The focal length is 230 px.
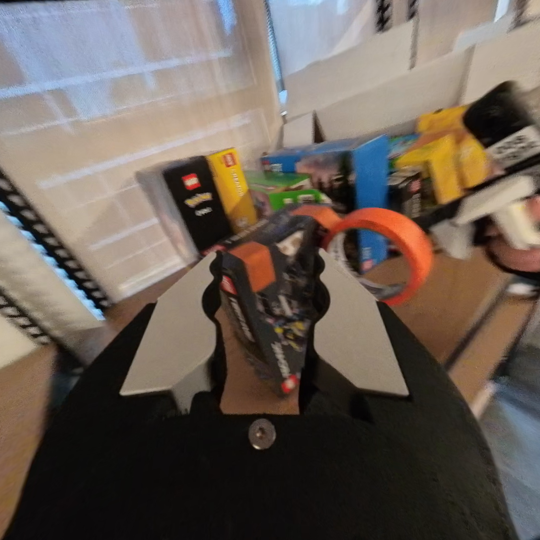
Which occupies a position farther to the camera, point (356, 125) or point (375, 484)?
point (356, 125)

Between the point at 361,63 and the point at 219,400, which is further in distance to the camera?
the point at 361,63

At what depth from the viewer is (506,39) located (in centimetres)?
38.5

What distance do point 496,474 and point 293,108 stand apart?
0.771 m

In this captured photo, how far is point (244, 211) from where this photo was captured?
17.53 inches

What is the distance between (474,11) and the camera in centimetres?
111.3

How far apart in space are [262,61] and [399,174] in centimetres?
54.4

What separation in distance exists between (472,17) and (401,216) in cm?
171.2

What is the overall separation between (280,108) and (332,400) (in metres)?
0.808

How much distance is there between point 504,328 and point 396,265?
72.0cm

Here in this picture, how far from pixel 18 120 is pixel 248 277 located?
563mm

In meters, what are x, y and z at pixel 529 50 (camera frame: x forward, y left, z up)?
(0.371, -0.410, 0.348)

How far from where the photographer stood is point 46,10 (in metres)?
0.404

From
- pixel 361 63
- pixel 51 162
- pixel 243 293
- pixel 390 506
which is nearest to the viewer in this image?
pixel 390 506

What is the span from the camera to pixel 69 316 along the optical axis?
21.74 inches

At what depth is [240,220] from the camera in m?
0.447

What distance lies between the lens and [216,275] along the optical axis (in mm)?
111

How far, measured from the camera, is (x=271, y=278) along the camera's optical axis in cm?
21.4

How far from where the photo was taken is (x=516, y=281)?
1001 millimetres

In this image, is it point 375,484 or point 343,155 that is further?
point 343,155

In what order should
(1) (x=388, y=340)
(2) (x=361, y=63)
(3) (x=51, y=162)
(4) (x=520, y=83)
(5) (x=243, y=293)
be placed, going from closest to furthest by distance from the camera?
(1) (x=388, y=340) < (5) (x=243, y=293) < (4) (x=520, y=83) < (3) (x=51, y=162) < (2) (x=361, y=63)

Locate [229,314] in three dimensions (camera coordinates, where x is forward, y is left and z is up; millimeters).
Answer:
(248, 44, -47)

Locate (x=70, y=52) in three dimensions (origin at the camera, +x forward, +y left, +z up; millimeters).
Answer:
(436, 374, 406)
